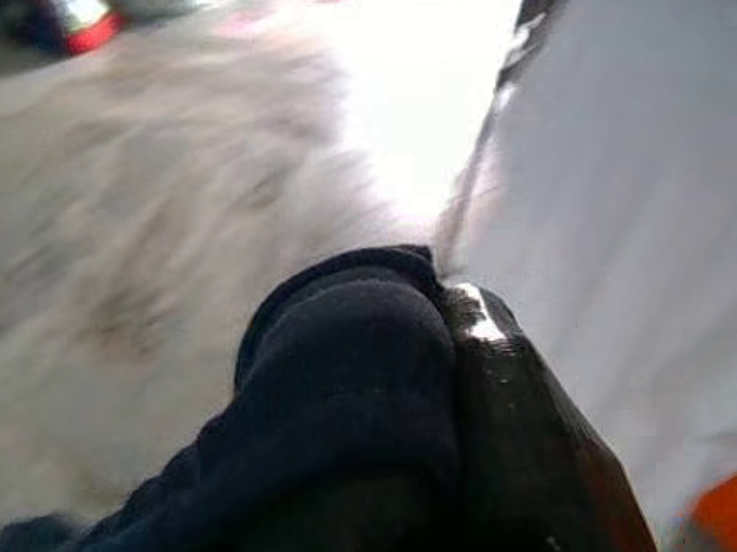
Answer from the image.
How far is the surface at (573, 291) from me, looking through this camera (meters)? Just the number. 0.784
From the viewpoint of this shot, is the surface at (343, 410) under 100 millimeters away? yes
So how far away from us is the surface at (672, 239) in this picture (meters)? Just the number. 0.672
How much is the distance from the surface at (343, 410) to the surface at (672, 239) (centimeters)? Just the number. 68.5
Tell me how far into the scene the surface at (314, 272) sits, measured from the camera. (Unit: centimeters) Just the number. 9.6
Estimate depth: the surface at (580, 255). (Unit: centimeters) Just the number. 76.8
